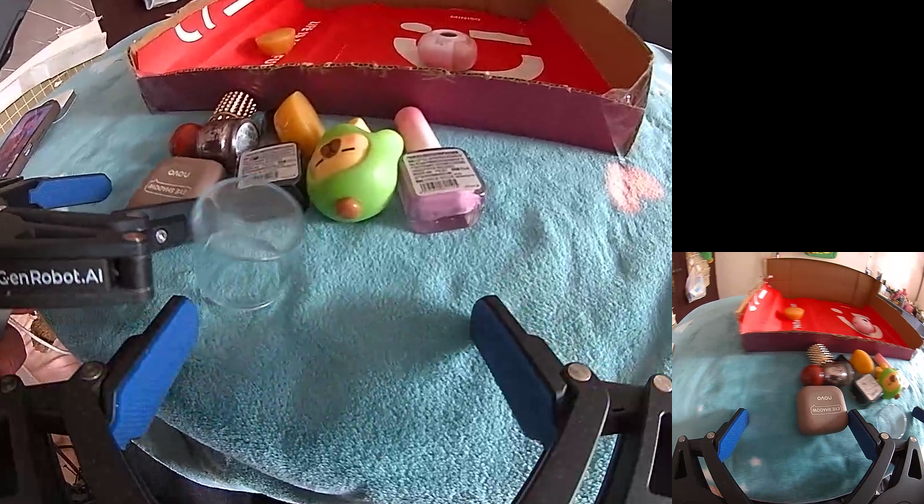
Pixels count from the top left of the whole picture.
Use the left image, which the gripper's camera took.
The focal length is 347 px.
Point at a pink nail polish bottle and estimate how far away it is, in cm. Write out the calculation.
Position in the image: (435, 171)
Endpoints: (434, 147), (447, 231)
Size in pixels = √((447 − 434)² + (231 − 147)²) = 85 px
True size ≈ 3.8 cm
Depth = focal length × true size ÷ size in pixels = 347 × 3.8 ÷ 85 = 15.5 cm
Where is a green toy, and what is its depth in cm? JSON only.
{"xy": [355, 174], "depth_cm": 13.5}
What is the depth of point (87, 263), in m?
0.09
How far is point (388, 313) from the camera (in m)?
0.12
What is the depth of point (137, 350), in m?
0.08
